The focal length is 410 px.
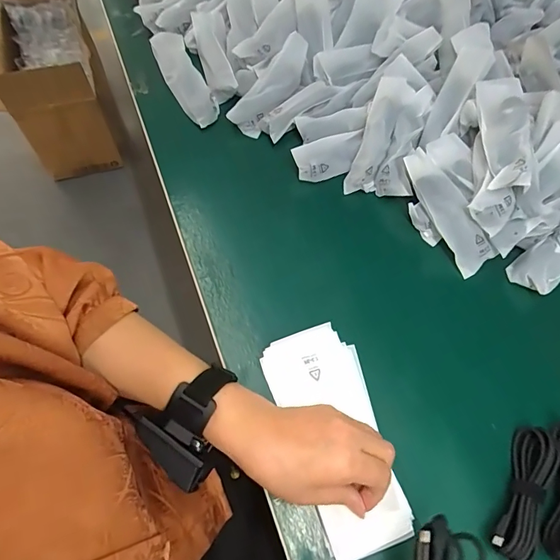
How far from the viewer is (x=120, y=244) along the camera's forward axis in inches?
67.06

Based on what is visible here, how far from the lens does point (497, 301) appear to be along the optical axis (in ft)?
1.765

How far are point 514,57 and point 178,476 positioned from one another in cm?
63.6

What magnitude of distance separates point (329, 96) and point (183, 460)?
0.468 m

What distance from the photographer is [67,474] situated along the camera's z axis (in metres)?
0.224

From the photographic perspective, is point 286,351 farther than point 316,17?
No

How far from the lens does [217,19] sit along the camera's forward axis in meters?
0.615

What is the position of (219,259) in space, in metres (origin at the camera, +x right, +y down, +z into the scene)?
(-0.066, -0.023, 0.461)

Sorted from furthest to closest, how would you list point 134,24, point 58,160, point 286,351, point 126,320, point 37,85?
point 58,160
point 37,85
point 134,24
point 286,351
point 126,320

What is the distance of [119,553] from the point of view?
0.744 ft

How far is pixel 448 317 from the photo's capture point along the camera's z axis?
1.845 ft

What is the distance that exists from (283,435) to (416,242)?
33.2 cm

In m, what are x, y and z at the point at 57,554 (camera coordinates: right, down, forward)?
(-0.103, 0.128, 0.202)

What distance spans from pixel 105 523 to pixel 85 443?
0.043 m

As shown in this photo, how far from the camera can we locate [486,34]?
49.8 cm

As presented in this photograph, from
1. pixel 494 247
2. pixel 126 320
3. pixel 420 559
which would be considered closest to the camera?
pixel 420 559

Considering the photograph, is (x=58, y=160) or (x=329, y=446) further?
(x=58, y=160)

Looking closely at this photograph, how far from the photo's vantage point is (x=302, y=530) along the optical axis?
1.138 ft

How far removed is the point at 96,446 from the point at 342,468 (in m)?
0.166

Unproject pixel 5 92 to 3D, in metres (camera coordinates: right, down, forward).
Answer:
(-0.807, -0.554, 1.242)

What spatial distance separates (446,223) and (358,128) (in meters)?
0.168

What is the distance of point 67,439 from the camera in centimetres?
23.4
